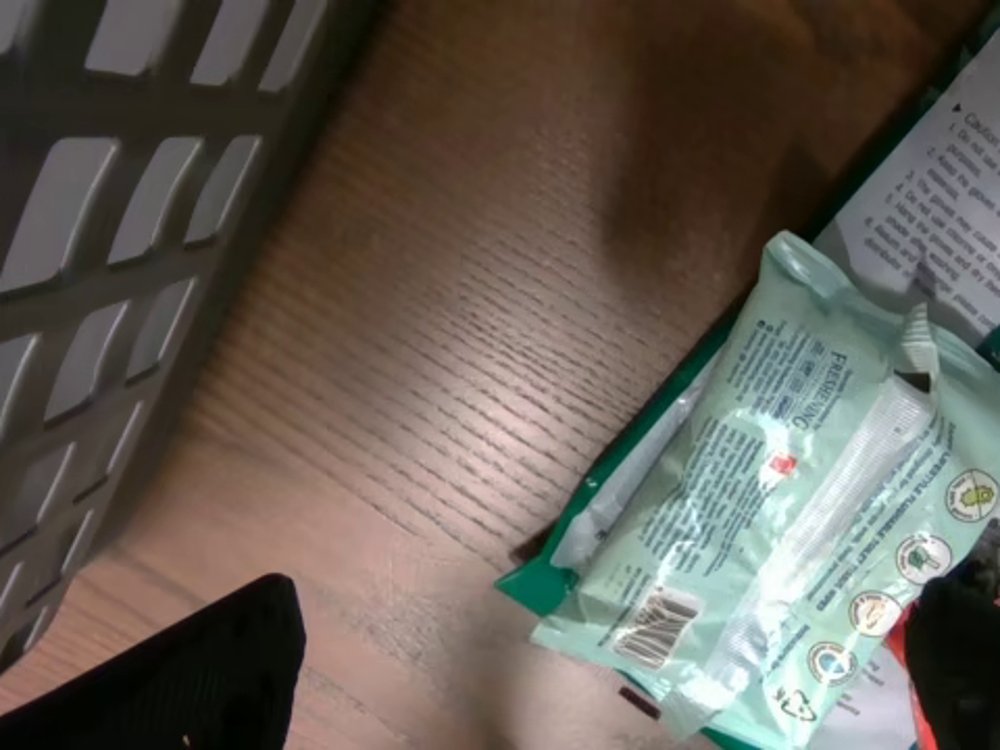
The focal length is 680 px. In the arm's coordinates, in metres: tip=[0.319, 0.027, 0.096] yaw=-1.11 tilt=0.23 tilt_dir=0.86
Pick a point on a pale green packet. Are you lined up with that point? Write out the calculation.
Pale green packet: at (817, 496)
Going straight down, the gripper lands at: (628, 401)
Error right in the image: about 0.048 m
Error up in the image: about -0.011 m
Image right, in the arm's axes = (cos(yaw), sin(yaw)) = (cos(-1.11), sin(-1.11)) = (0.445, -0.896)
Image up, in the arm's axes = (-sin(yaw), cos(yaw)) = (0.896, 0.445)
Move = error right * image right + error up * image up = 0.048 * (0.445, -0.896) + (-0.011) * (0.896, 0.445) = (0.012, -0.048) m
New position = tip + move = (0.319, 0.027) + (0.012, -0.048) = (0.331, -0.021) m
Length of the move = sqrt(0.012^2 + (-0.048)^2) = 0.049 m
Lined up (within 0.02 m)? 0.049 >= 0.02, so no
